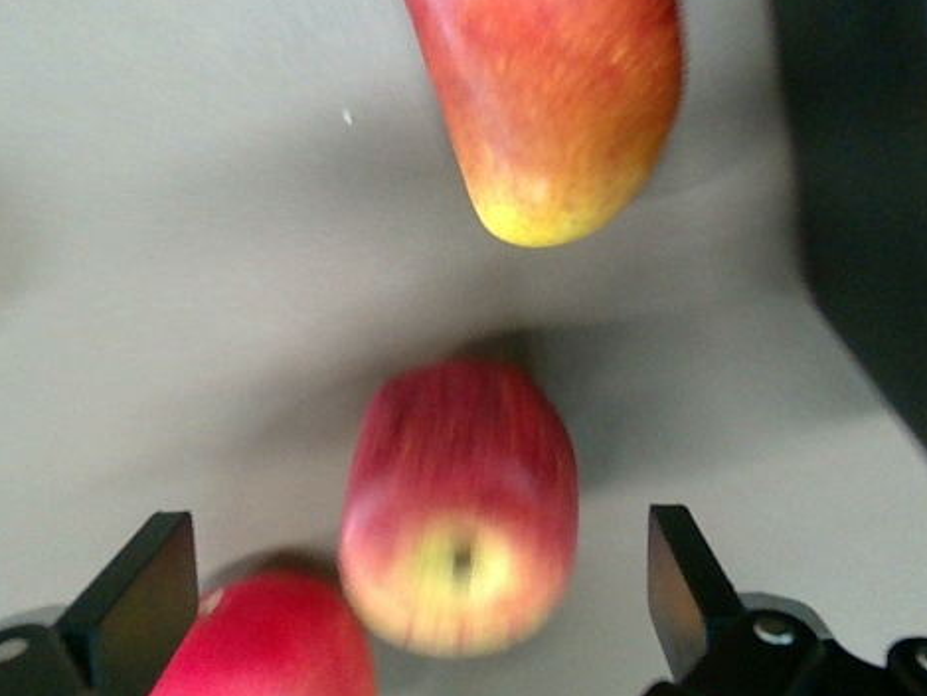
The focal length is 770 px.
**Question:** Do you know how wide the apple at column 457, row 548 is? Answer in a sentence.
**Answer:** Edge to edge, the apple at column 457, row 548 spans 5.7 cm.

